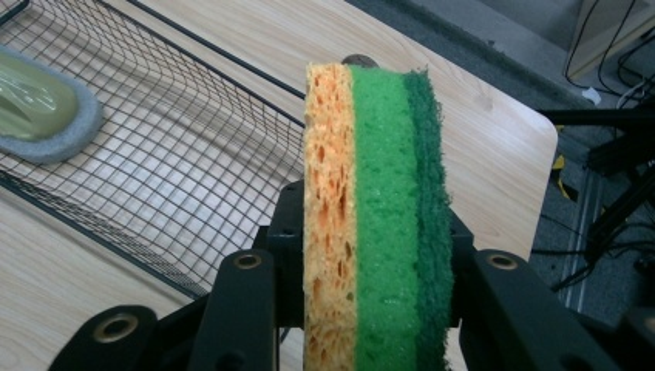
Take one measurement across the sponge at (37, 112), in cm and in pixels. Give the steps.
Physical size: about 7.6 cm
Endpoints: (17, 155), (57, 73)
Size in the image = sqrt((57 - 17)^2 + (155 - 73)^2) = 91 px
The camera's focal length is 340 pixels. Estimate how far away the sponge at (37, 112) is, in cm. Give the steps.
Depth = focal length * physical size / size in the image = 340 * 7.6 / 91 = 28.4 cm
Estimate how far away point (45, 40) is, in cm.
32.1
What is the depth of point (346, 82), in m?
0.077
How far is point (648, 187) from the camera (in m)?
0.972
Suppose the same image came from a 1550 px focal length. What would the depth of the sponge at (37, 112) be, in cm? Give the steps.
Depth = focal length * physical size / size in the image = 1550 * 7.6 / 91 = 129.5 cm
